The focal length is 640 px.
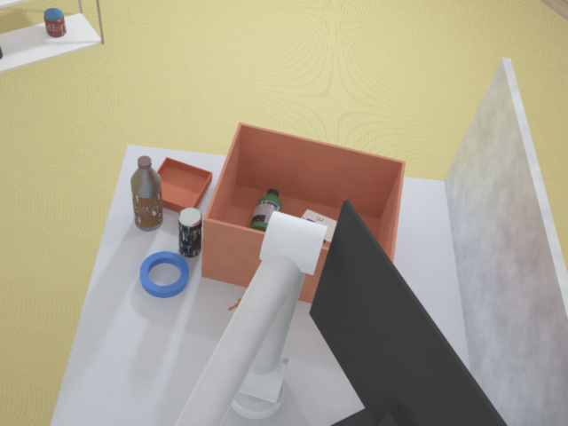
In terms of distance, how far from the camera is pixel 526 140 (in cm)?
129.7

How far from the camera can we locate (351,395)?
1366 millimetres

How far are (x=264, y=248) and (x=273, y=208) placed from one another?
0.49 metres

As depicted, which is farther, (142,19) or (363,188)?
(142,19)

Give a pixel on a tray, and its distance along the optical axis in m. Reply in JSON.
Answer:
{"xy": [182, 185], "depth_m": 1.657}

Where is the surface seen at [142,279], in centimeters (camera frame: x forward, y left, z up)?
(145.1, 31.9, -14.9)

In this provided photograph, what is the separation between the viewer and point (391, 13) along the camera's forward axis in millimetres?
3369

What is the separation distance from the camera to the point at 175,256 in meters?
1.50

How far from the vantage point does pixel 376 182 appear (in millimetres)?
1564

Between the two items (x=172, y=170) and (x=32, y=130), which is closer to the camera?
(x=172, y=170)

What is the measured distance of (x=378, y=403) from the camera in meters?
1.15

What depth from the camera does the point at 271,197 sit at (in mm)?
1583

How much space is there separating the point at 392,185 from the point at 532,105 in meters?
1.80

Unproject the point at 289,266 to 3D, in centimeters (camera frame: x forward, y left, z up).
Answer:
(107.8, -1.0, -9.0)

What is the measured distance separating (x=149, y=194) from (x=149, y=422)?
0.49 metres

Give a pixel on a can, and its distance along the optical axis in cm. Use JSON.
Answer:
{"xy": [190, 232], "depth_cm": 144.1}

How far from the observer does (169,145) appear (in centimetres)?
261.8

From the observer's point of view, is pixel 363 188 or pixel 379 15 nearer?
pixel 363 188

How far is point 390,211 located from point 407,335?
55.2 centimetres
